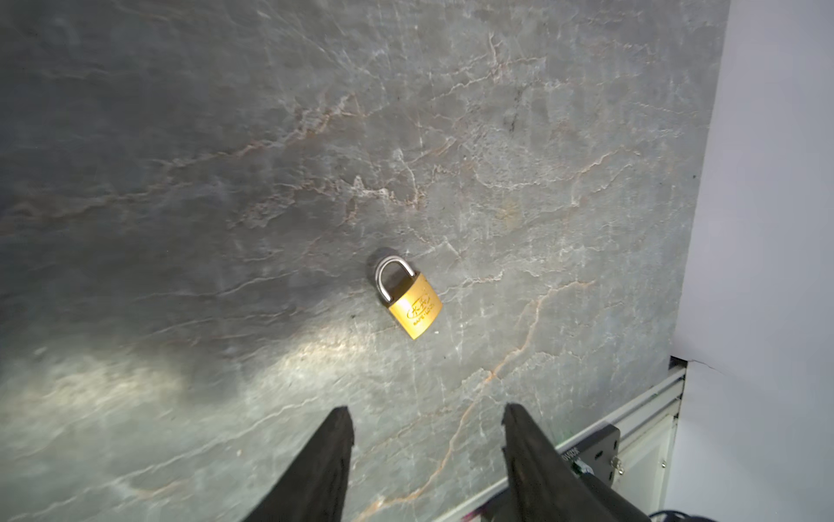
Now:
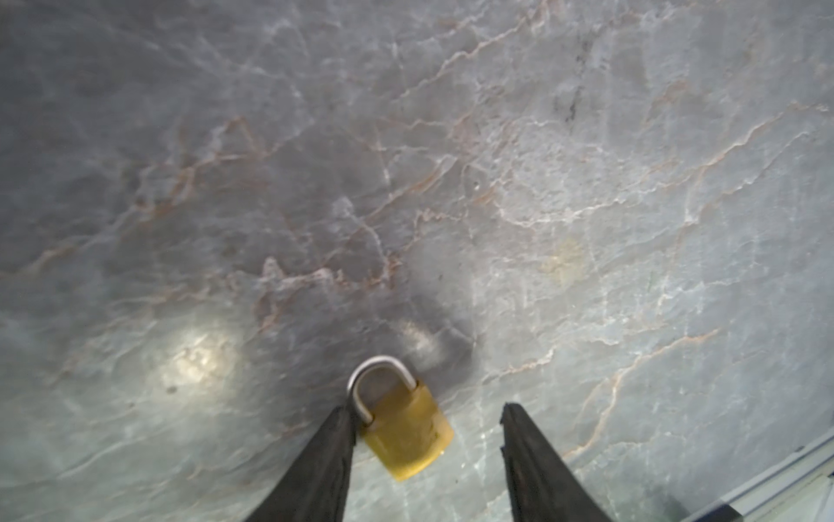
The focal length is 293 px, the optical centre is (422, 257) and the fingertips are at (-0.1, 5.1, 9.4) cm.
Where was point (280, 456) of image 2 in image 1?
[345, 311]
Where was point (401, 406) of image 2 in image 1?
[407, 288]
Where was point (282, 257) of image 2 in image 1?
[364, 176]
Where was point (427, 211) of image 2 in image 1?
[439, 166]
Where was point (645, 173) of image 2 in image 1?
[550, 170]
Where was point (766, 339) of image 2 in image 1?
[622, 295]
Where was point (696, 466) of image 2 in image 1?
[588, 384]
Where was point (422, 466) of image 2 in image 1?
[421, 330]
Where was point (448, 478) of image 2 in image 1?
[439, 353]
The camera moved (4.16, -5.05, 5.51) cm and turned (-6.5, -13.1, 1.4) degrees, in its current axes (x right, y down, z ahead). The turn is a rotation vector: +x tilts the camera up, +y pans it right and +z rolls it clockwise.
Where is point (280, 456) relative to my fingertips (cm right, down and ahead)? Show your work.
In image 1: (345, 311)
Lens distortion: small
Corrected for the turn = (345, 311) rotated by (6.5, 13.1, -1.4) degrees = (415, 277)
Parallax in y = 277 - 456 = -179 px
Pixels from centre = 277 - 257 = 20 px
Depth = (focal length * move down - pixels from centre * move ahead) / parallax = (293 * (-5.05) - 20 * 5.51) / (-179) = (-1479.65 - 110.2) / (-179) = -1589.85 / (-179) = 8.9 cm
Right of the camera ≈ -4.3 cm
Down from the camera ≈ 5.6 cm
Offset = (right, down, depth) - fingertips = (-4.3, 5.6, 8.9) - (-0.1, 5.1, 9.4) = (-4.2, 0.5, -0.5) cm
Between the fingers? maybe
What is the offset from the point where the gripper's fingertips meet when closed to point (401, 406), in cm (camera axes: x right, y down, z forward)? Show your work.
In image 1: (407, 288)
Lens distortion: small
Corrected for the turn = (407, 288) rotated by (6.5, 13.1, -1.4) degrees = (475, 254)
Parallax in y = 254 - 406 = -152 px
Pixels from centre = 254 - 257 = -3 px
Depth = (focal length * move down - pixels from centre * move ahead) / parallax = (293 * (-5.05) - (-3) * 5.51) / (-152) = (-1479.65 - (-16.53)) / (-152) = -1463.12 / (-152) = 9.6 cm
Right of the camera ≈ -0.7 cm
Down from the camera ≈ 4.6 cm
Offset = (right, down, depth) - fingertips = (-0.7, 4.6, 9.6) - (-0.1, 5.1, 9.4) = (-0.6, -0.5, 0.2) cm
Between the fingers? yes
